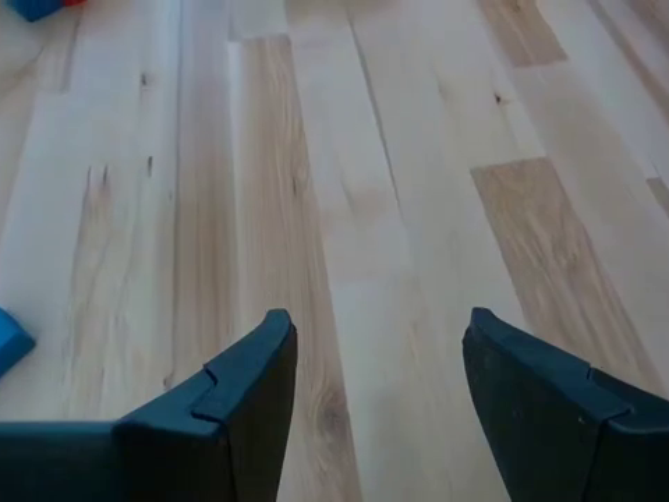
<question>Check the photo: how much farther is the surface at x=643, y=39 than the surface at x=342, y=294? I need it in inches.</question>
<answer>3.1 inches</answer>
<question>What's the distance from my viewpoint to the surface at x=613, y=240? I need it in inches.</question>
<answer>8.8 inches</answer>
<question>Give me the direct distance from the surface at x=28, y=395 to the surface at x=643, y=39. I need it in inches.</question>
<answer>16.2 inches</answer>
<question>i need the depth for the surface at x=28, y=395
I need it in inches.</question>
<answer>7.9 inches</answer>
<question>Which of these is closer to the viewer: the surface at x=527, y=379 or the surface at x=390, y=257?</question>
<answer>The surface at x=527, y=379</answer>
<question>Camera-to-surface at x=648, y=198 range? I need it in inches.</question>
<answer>9.2 inches</answer>
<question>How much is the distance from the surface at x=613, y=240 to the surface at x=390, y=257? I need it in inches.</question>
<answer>4.4 inches</answer>
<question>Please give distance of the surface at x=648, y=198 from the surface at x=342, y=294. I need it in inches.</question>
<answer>6.7 inches</answer>
